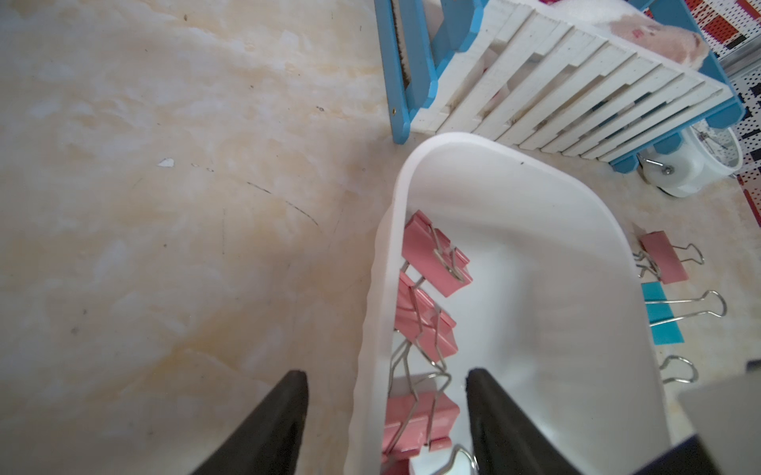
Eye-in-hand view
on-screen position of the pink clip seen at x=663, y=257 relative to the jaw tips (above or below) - Above.
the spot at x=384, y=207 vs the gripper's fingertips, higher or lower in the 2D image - Higher.
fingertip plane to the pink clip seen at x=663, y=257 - 18.0 centimeters.
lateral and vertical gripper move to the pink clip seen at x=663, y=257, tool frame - Right by 29.9 centimeters, down by 6.0 centimeters.
